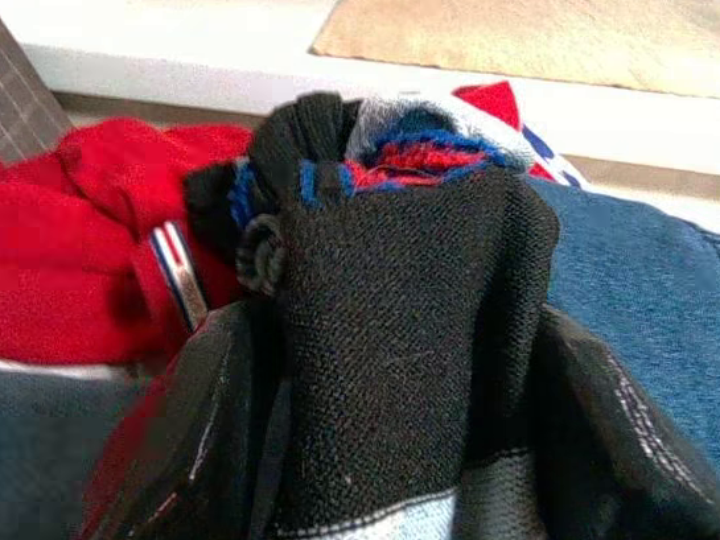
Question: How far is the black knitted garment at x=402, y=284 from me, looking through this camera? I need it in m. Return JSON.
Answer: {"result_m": 0.079}

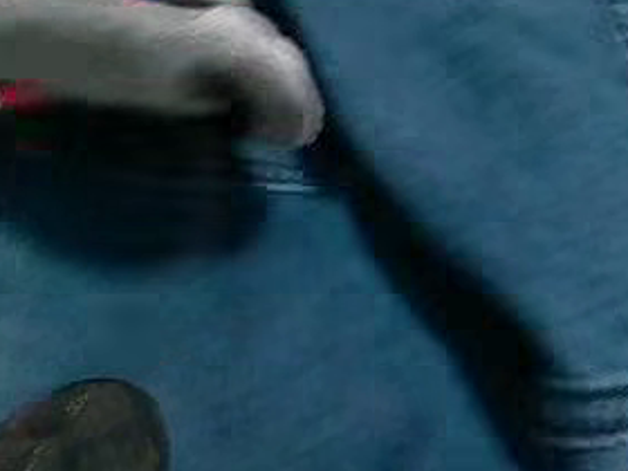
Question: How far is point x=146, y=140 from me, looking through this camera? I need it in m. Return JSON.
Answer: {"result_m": 0.178}

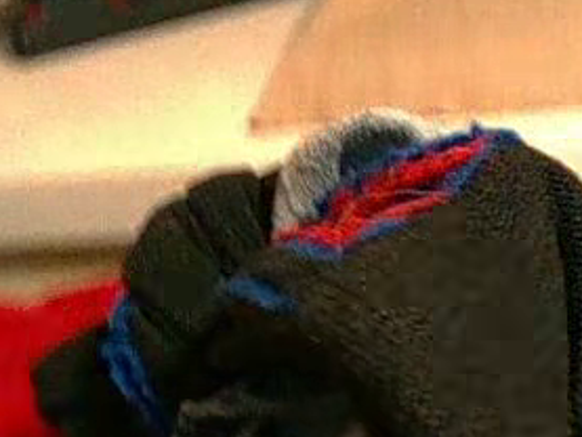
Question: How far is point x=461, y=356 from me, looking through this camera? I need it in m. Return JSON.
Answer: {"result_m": 0.065}

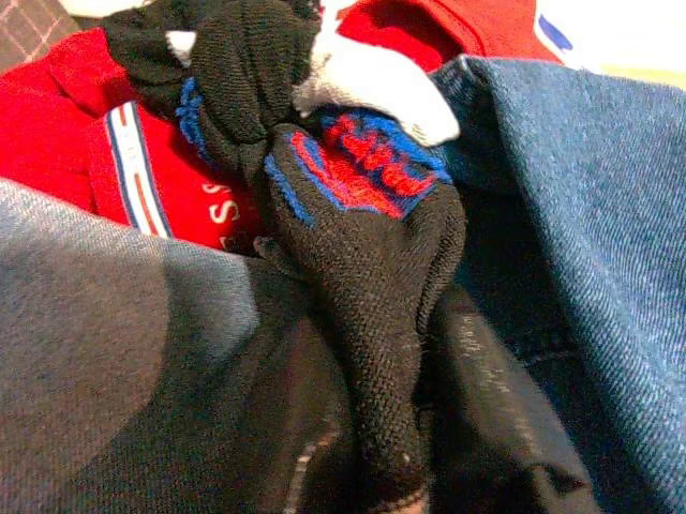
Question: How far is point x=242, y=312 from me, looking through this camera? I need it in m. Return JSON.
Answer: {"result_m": 0.109}

